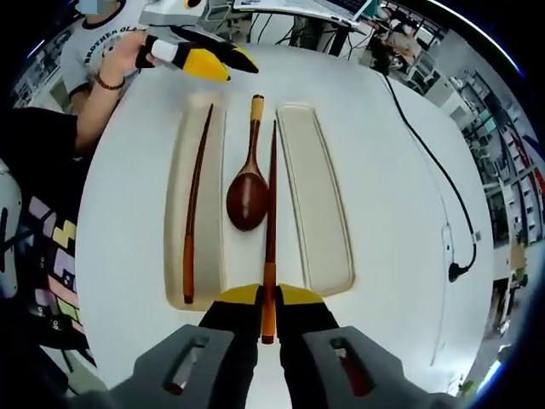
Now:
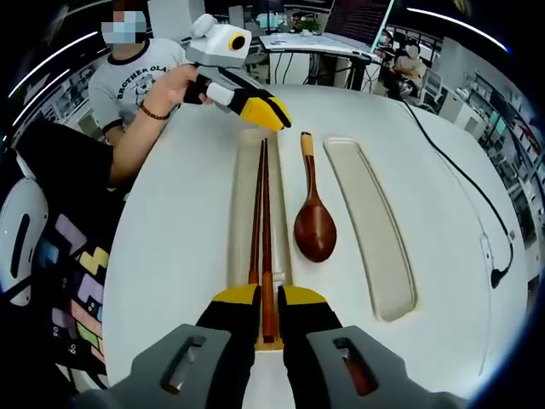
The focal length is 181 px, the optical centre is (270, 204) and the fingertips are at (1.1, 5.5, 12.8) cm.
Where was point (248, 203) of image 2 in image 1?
[188, 168]
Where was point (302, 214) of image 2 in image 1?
[237, 180]
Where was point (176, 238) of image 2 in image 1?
[126, 205]
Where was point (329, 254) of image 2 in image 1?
[257, 223]
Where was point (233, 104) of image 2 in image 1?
[177, 59]
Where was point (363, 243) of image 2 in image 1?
[300, 217]
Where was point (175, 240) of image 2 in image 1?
[125, 208]
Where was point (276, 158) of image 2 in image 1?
[221, 122]
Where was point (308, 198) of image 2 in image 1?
[246, 164]
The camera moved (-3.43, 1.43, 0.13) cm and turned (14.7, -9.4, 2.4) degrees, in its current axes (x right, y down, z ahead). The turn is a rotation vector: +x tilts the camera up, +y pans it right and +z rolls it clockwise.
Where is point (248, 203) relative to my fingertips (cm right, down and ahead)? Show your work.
Same point in image 1: (188, 168)
Lens distortion: too large to triangulate
Depth: about 18.9 cm
Right of the camera = (x - centre x) * depth / focal length = (248 - 270) * 18.9 / 181 = -2.3 cm
Down from the camera = (y - centre y) * depth / focal length = (203 - 204) * 18.9 / 181 = -0.1 cm
Offset = (right, down, depth) - fingertips = (-2.3, -0.1, 18.9) - (1.1, 5.5, 12.8) = (-3.4, -5.6, 6.1) cm
Between the fingers? no
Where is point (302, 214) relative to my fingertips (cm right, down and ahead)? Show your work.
Same point in image 1: (237, 180)
Lens distortion: small
Without the rotation = (237, 180) rotated by (-14.7, 9.4, -2.4) degrees = (267, 228)
Parallax in x = 267 - 302 = -35 px
Pixels from centre = 267 - 270 = -3 px
Depth = (focal length * move right - pixels from centre * move ahead) / parallax = (181 * (-3.43) - (-3) * 0.13) / (-35) = (-620.83 - (-0.39)) / (-35) = -620.44 / (-35) = 17.7 cm
Right of the camera = (x - centre x) * depth / focal length = (302 - 270) * 17.7 / 181 = 3.1 cm
Down from the camera = (y - centre y) * depth / focal length = (214 - 204) * 17.7 / 181 = 1.0 cm
Offset = (right, down, depth) - fingertips = (3.1, 1.0, 17.7) - (1.1, 5.5, 12.8) = (2.0, -4.5, 4.9) cm
Between the fingers? no
